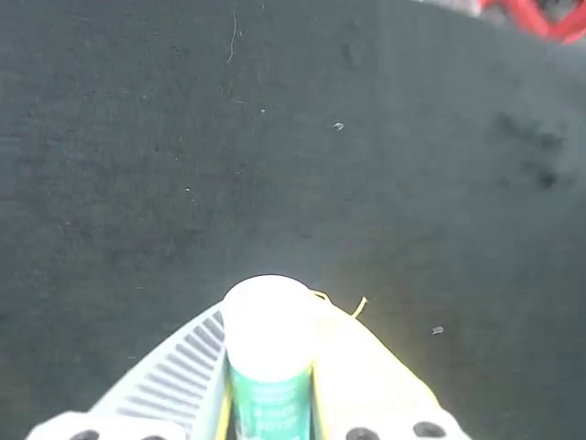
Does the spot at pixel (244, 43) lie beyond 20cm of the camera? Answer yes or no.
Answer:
yes
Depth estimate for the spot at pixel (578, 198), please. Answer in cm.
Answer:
43.5
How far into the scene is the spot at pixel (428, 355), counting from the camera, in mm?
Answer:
338
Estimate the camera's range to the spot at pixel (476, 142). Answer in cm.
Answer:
39.8
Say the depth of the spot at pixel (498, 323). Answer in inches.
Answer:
14.5
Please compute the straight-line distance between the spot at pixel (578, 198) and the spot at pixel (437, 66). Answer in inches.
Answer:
8.1
